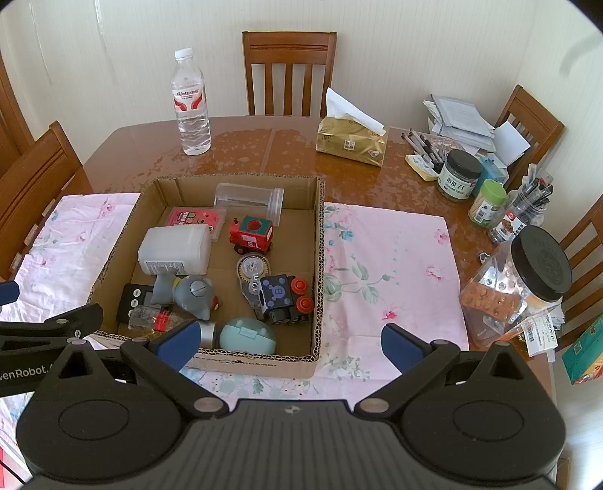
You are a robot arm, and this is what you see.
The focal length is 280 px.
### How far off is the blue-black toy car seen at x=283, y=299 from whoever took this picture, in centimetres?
28.3

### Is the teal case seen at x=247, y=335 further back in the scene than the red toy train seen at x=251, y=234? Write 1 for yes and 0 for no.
0

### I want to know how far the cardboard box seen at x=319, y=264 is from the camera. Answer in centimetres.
28.0

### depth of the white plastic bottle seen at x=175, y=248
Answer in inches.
12.1

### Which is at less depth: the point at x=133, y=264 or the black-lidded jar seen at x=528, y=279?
black-lidded jar seen at x=528, y=279

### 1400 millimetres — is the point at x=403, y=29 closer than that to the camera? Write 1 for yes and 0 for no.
1

